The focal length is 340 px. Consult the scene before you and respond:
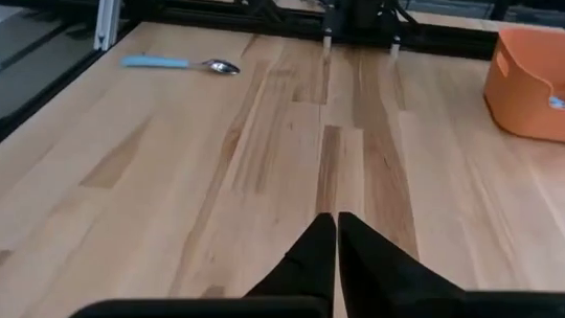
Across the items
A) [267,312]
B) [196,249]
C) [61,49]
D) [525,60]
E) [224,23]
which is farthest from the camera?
[224,23]

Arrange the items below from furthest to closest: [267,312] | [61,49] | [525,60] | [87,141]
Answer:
[61,49], [525,60], [87,141], [267,312]

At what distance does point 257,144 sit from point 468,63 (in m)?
0.373

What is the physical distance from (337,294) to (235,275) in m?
0.075

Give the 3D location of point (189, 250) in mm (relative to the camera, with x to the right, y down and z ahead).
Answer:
(-71, 71, 265)

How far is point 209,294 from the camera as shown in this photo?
23.9 centimetres

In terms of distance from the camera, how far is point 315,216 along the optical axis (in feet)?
0.958

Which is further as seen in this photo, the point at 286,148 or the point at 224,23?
the point at 224,23

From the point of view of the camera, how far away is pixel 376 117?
40.0 centimetres

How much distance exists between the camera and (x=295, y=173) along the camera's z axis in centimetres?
32.9

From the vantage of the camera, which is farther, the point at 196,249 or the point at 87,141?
the point at 87,141

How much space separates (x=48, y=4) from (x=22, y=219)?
0.473 metres

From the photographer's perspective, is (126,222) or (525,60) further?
(525,60)

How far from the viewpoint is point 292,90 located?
17.19 inches

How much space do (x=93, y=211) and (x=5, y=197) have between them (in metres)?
0.078

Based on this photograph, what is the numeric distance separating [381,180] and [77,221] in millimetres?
267

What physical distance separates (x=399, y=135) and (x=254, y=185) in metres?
0.176

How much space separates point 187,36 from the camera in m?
0.541

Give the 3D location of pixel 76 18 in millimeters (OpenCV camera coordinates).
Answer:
(-338, -232, 585)

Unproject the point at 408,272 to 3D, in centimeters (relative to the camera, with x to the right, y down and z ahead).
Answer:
(2.5, 2.2, 6.4)

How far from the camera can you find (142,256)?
260 mm

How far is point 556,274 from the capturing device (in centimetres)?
25.2

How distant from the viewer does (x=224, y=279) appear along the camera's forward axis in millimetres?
248
